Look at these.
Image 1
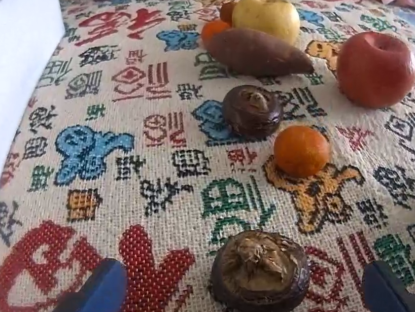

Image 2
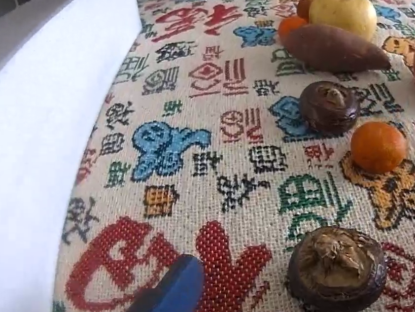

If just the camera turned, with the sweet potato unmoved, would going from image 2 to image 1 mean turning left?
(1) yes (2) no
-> 2
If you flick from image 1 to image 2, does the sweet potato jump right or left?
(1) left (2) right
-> 2
